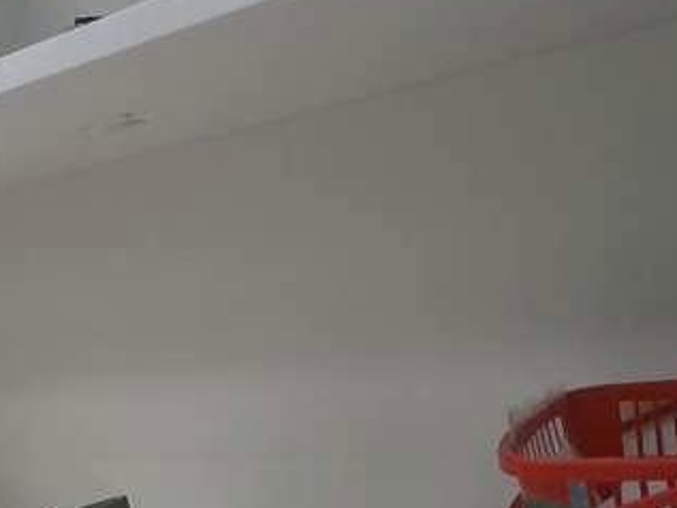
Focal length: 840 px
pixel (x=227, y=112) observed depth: 56.8 cm
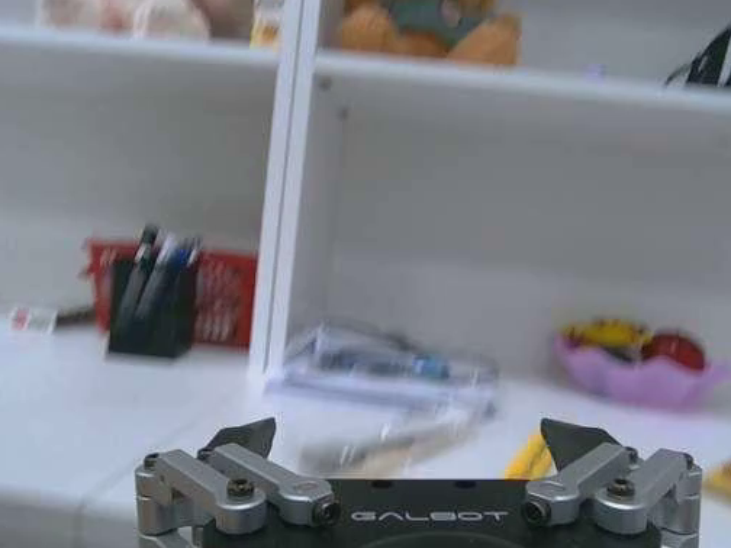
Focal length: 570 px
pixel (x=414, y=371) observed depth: 60.9 cm
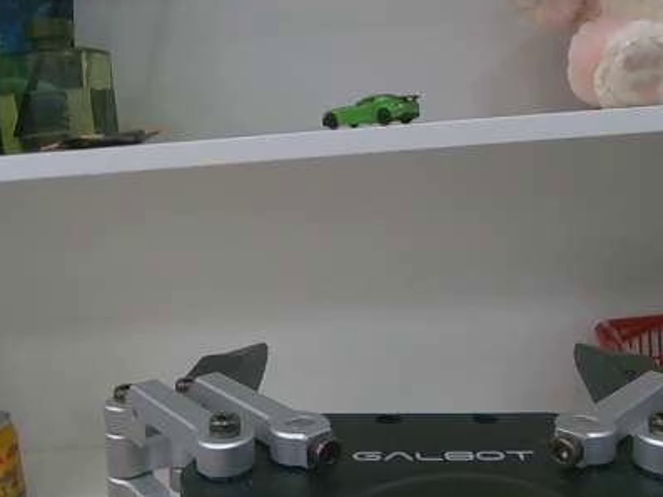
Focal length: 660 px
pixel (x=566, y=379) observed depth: 72.8 cm
